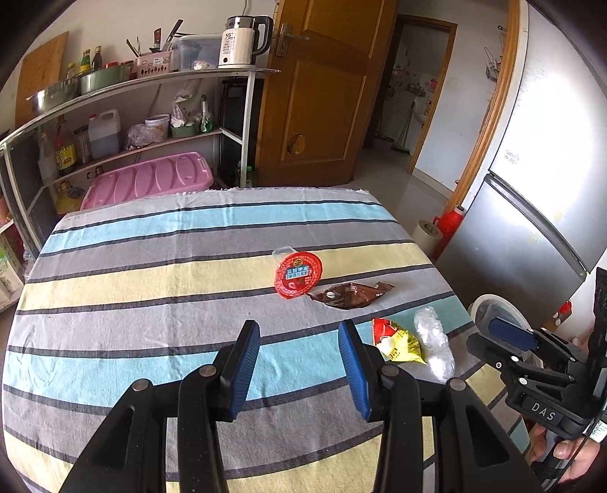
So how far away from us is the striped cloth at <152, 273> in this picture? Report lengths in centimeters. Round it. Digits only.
21

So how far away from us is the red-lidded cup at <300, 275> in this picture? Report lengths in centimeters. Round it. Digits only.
21

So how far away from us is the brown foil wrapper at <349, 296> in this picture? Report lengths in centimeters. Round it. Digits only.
22

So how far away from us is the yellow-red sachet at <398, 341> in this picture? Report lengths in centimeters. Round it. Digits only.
18

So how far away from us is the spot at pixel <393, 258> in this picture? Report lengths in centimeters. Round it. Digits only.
29

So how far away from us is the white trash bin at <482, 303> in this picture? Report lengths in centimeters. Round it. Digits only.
33

